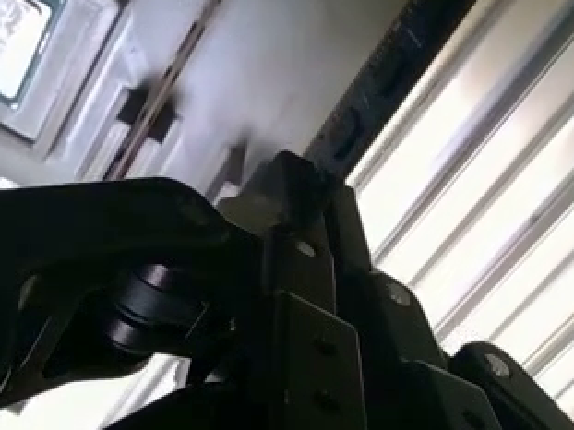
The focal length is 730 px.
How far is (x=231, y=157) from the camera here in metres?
0.23

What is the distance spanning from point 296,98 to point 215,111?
25 millimetres

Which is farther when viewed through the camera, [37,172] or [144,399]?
[144,399]

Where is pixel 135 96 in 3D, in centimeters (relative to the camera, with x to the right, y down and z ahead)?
(-4.5, -3.5, 21.8)

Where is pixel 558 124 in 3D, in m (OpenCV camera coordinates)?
(0.086, -0.029, 0.231)

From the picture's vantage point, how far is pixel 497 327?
26.7 centimetres

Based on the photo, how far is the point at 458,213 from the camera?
0.25 meters

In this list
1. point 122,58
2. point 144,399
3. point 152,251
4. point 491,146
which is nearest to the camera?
point 152,251

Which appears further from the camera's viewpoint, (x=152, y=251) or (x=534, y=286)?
(x=534, y=286)

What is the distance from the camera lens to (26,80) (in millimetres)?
209

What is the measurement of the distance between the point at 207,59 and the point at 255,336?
0.14 meters

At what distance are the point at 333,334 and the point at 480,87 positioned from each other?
6.03 inches

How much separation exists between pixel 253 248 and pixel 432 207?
0.14 meters

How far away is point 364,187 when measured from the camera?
0.793 feet

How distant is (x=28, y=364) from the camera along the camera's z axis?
0.09 m

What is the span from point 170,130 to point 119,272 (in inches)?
5.05

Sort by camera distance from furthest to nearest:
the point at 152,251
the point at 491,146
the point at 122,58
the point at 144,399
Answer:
the point at 144,399, the point at 491,146, the point at 122,58, the point at 152,251

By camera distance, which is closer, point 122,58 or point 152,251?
point 152,251

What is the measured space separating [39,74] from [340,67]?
0.286ft

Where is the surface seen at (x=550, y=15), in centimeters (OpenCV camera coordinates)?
(7.8, -5.9, 21.6)

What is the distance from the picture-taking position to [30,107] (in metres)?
0.21

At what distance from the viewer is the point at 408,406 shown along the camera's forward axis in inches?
3.71

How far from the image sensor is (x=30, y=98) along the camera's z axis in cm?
21.3
